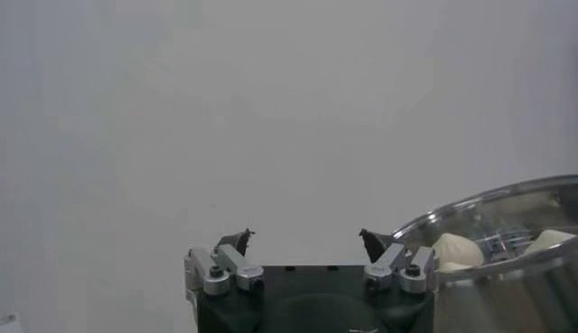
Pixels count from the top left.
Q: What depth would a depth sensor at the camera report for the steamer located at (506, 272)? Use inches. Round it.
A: 10 inches.
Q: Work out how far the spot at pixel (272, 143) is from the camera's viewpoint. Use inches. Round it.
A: 27 inches.
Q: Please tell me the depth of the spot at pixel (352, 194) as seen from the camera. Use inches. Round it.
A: 27 inches.
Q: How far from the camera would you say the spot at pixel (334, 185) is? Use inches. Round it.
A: 27 inches.
